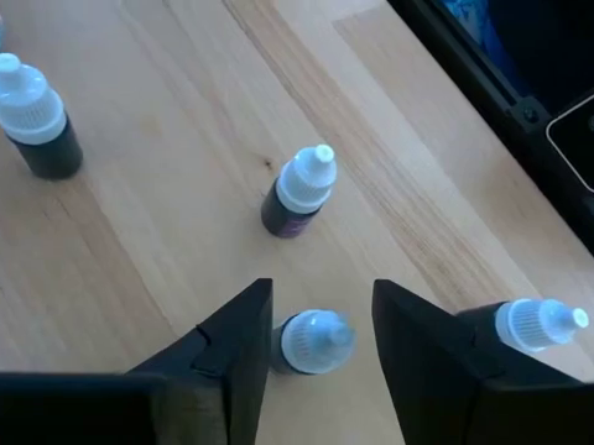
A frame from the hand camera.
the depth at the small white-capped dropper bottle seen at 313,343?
103 millimetres.

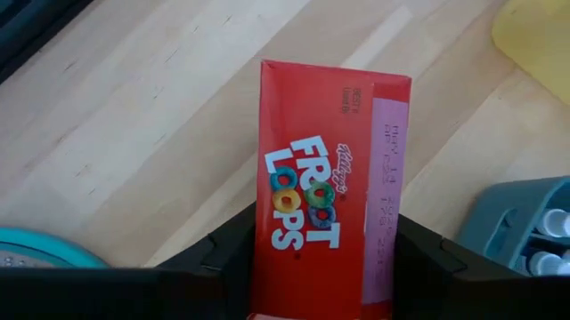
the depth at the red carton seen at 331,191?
74 millimetres.

